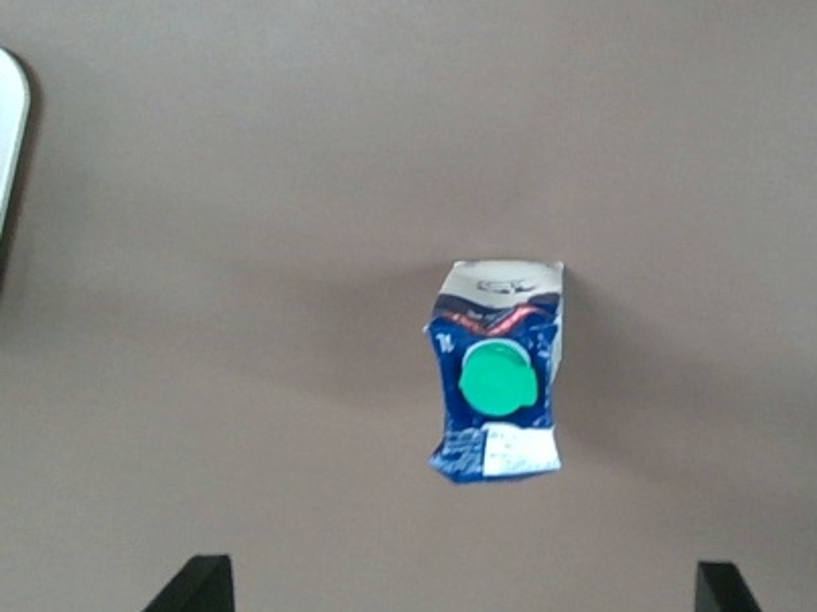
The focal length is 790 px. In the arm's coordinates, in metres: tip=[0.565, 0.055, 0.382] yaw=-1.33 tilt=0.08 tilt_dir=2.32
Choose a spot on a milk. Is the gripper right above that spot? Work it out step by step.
Milk: pixel (501, 375)
Where the gripper would land: (523, 365)
Error right in the picture ~ -0.010 m
Error up in the picture ~ -0.005 m
Picture right, in the arm's axes = (cos(yaw), sin(yaw)) = (cos(-1.33), sin(-1.33)) = (0.238, -0.971)
Picture up, in the arm's axes = (-sin(yaw), cos(yaw)) = (0.971, 0.238)
Move = error right * picture right + error up * picture up = -0.010 * (0.238, -0.971) + (-0.005) * (0.971, 0.238) = (-0.007, 0.009) m
Target = tip + move = (0.565, 0.055) + (-0.007, 0.009) = (0.558, 0.064) m
Distance to move = sqrt((-0.007)**2 + 0.009**2) = 0.011 m
Lined up (within 0.02 m)? 0.011 < 0.02, so yes
